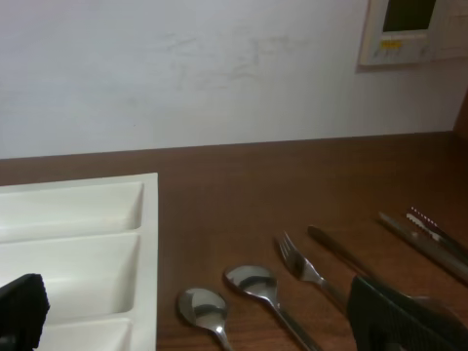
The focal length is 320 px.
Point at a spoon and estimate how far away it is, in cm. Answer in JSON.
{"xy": [201, 303], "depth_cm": 29.6}
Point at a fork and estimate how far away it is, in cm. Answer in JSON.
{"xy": [300, 268], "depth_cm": 32.7}
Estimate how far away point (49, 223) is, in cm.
41.9
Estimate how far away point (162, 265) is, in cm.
34.6
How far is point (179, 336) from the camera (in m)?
0.27
